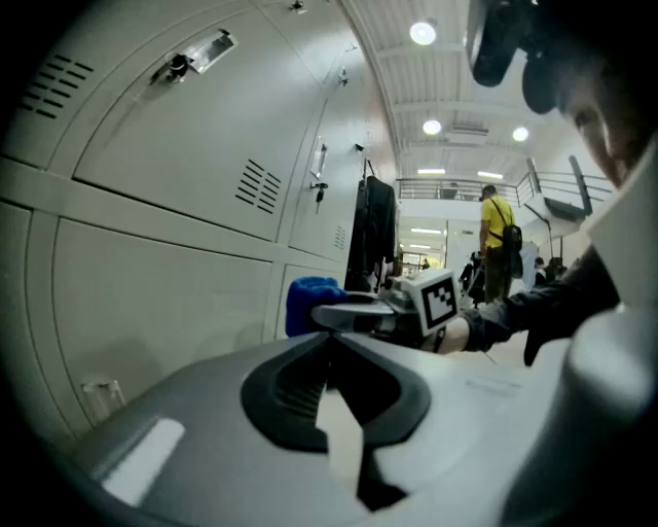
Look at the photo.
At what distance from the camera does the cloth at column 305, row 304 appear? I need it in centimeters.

Close to 17.6 centimeters.

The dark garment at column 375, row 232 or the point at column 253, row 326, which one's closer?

the point at column 253, row 326

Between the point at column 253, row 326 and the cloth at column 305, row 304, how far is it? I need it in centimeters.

~11.4 centimeters

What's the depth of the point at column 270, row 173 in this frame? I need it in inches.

Depth: 8.4 inches.

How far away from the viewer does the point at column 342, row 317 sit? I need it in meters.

0.175 meters, roughly.

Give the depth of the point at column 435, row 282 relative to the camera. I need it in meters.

It's about 0.165 meters away.

